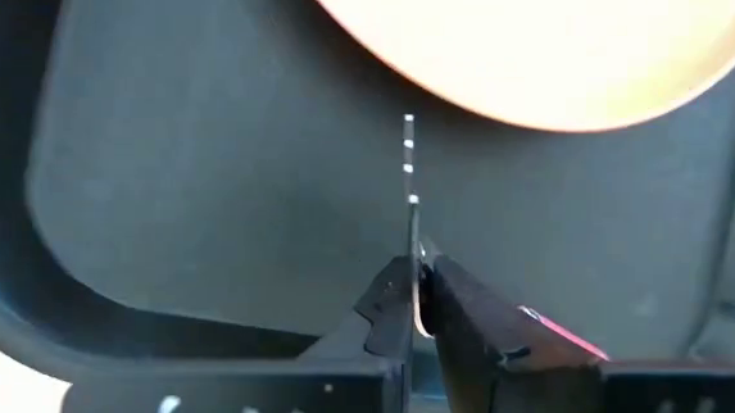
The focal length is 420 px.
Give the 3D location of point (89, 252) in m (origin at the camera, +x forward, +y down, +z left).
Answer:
(0.152, 0.016, 0.100)

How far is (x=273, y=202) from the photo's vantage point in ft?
0.543

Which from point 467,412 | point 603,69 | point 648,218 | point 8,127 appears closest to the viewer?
point 467,412

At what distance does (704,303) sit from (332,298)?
199mm

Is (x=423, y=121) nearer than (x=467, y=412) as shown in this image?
No

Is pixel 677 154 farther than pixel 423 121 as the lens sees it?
Yes

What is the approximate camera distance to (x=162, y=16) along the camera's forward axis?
155 millimetres

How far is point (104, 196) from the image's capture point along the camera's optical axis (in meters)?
0.153

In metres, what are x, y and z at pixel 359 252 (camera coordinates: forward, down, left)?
(0.173, 0.019, 0.003)

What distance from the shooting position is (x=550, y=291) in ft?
0.633

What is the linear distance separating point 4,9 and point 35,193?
58 mm

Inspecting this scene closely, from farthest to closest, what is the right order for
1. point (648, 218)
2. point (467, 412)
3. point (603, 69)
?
point (648, 218) > point (603, 69) > point (467, 412)

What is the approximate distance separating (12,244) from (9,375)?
50mm

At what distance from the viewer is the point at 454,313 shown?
77 millimetres

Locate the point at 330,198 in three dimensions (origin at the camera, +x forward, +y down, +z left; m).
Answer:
(0.170, -0.003, 0.015)

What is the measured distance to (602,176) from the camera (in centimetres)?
19.7

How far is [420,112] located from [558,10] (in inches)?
2.92

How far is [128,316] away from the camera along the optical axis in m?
0.153

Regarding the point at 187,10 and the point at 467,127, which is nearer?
the point at 187,10

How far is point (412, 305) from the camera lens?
77 mm

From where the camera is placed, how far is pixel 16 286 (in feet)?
0.446

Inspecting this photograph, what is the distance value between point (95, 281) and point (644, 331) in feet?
0.816

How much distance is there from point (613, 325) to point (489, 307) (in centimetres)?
16.7
